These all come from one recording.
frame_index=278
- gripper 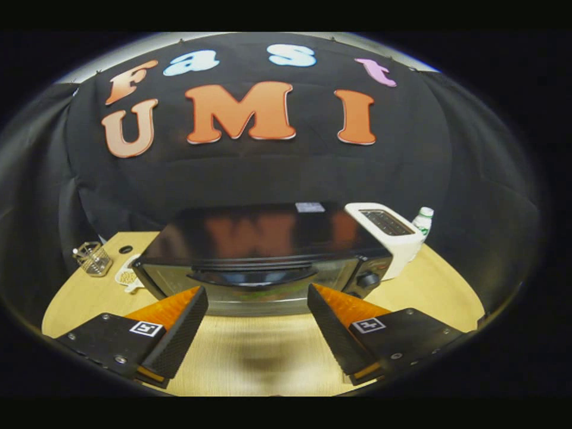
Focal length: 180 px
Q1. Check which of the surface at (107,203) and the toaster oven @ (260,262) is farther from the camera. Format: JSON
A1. {"result": "surface at (107,203)"}

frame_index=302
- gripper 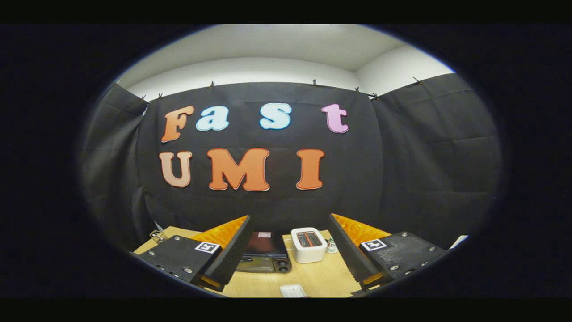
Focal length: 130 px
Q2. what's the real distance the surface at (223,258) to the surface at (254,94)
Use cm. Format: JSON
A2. {"result_cm": 95.1}

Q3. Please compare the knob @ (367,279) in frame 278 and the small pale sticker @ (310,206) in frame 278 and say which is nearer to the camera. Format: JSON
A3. {"result": "knob"}

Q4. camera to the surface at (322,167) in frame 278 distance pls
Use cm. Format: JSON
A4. {"result_cm": 65.6}

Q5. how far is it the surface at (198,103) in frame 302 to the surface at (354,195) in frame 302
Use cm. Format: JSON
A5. {"result_cm": 135.2}

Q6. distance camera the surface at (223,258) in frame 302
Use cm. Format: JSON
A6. {"result_cm": 6.4}

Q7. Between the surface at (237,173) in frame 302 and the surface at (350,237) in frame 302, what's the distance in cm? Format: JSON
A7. {"result_cm": 76.4}

